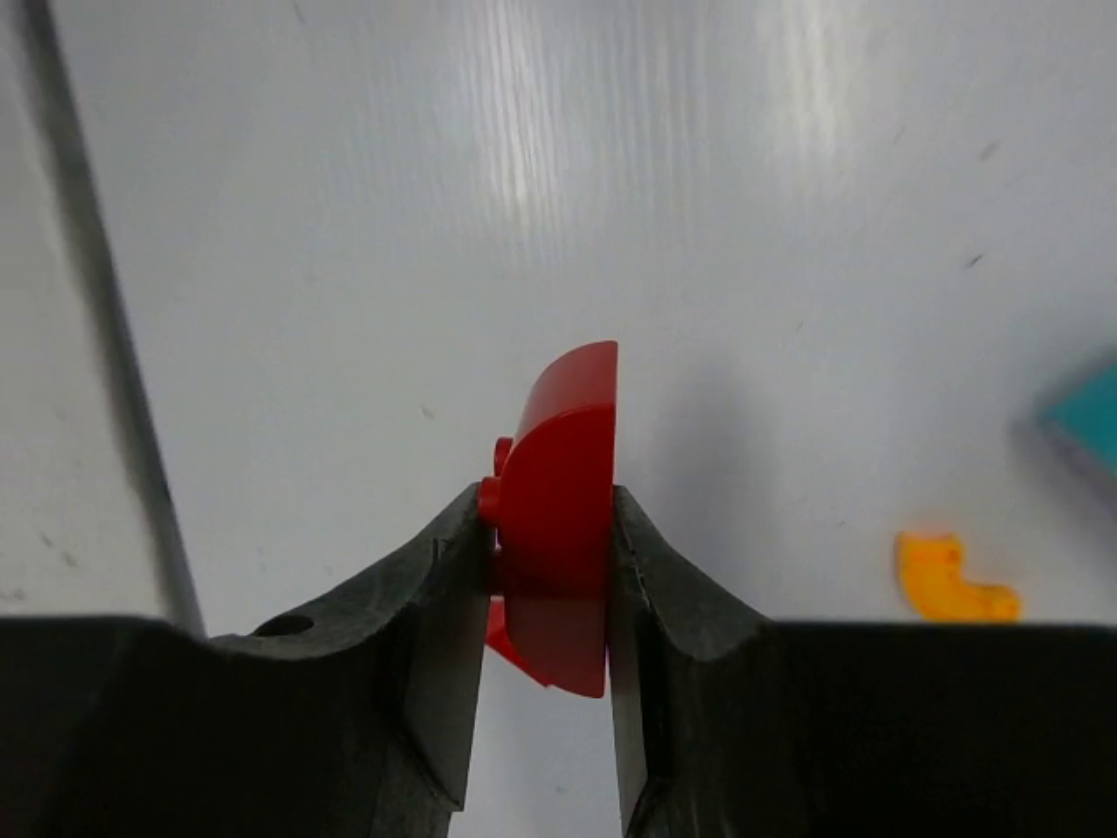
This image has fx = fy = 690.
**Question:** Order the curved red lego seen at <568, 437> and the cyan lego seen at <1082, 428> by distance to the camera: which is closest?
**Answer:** curved red lego

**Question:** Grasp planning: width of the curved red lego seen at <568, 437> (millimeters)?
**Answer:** 24

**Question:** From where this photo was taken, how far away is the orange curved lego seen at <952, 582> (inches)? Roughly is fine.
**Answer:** 7

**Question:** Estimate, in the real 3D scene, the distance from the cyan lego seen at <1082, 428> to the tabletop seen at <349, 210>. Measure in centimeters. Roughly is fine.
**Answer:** 21

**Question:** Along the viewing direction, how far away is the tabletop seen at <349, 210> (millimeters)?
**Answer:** 205

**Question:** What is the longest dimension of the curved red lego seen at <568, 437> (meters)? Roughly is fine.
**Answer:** 0.06

